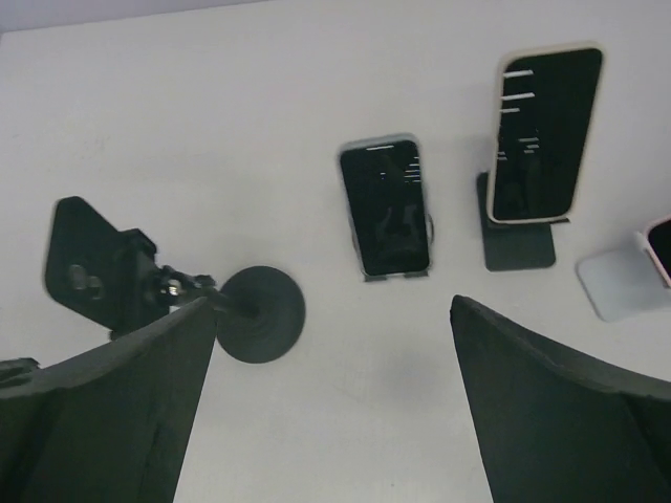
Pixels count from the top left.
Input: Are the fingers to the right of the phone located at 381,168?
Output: no
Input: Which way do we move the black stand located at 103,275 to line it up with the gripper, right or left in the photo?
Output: right
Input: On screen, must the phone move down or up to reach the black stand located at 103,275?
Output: down
